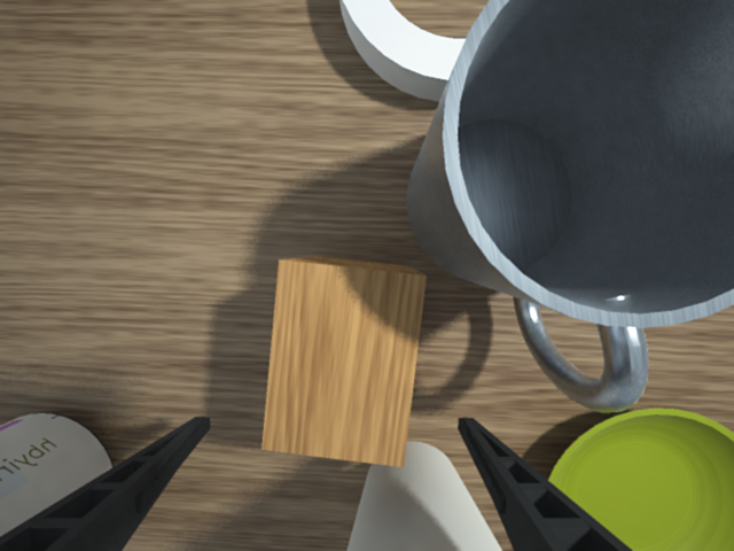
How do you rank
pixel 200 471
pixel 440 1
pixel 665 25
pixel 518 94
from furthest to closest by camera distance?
pixel 200 471 > pixel 440 1 > pixel 518 94 > pixel 665 25

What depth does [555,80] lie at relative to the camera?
137 millimetres

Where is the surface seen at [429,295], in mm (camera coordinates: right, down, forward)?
(32, 10, 191)

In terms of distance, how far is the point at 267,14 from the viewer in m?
0.18

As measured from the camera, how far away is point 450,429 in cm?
19.6

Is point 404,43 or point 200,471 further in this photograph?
point 200,471

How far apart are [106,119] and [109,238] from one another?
0.06 metres

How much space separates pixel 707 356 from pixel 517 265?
10.5cm

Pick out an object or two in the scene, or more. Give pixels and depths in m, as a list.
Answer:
- mug (587, 173): 0.166 m
- bowl (655, 480): 0.189 m
- cup (419, 507): 0.135 m
- block (343, 359): 0.123 m

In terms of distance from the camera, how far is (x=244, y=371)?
7.78 inches

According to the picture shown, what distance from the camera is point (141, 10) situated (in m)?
0.19

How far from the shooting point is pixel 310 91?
0.19 meters

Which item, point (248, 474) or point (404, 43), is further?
point (248, 474)

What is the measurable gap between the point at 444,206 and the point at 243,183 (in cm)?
13.2

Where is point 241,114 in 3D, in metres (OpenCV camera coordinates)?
(-0.062, -0.080, 0.189)

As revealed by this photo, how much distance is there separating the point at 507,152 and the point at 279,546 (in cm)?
23.5

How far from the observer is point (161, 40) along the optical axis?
0.617ft

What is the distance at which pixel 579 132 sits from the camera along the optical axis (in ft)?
0.52
